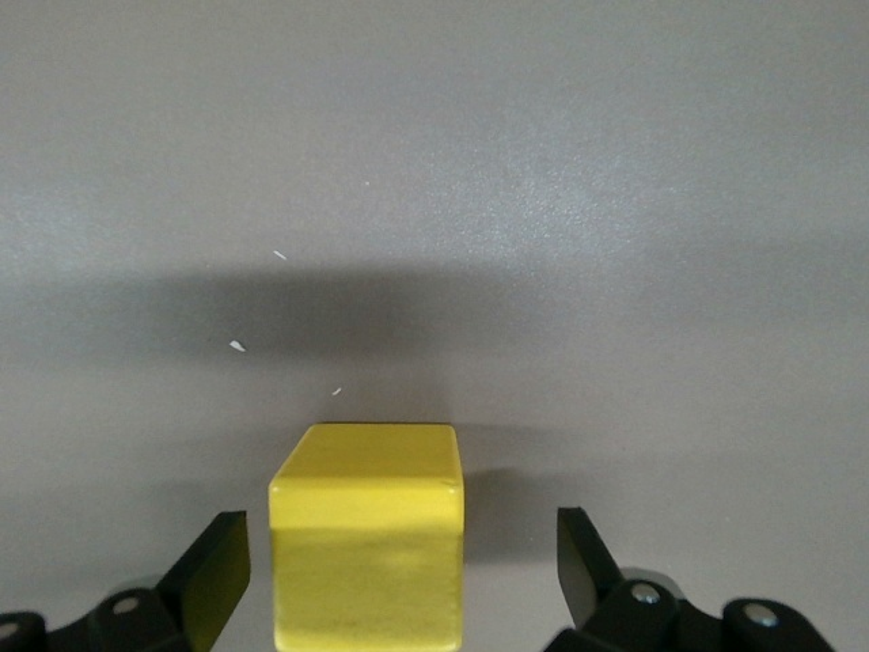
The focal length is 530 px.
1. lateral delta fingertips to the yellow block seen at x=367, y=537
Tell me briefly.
0.007 metres to the left.
